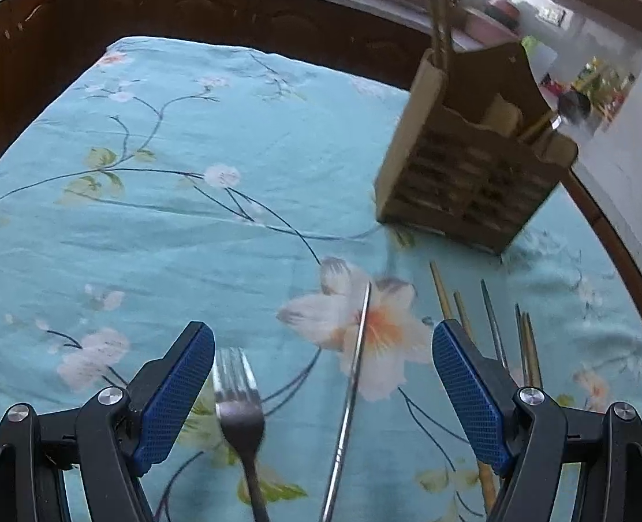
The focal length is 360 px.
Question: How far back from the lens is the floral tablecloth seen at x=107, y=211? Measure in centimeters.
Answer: Its depth is about 22.6 cm.

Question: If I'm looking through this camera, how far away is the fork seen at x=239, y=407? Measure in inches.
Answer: About 6.9 in.

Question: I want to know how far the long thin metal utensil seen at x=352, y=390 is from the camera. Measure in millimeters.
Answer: Its depth is about 203 mm.

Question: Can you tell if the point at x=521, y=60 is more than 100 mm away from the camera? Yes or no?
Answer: yes

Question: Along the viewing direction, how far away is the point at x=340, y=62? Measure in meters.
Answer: Maybe 1.141 m.

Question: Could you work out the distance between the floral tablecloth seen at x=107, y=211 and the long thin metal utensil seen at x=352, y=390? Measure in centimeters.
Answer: They're about 20.9 cm apart.

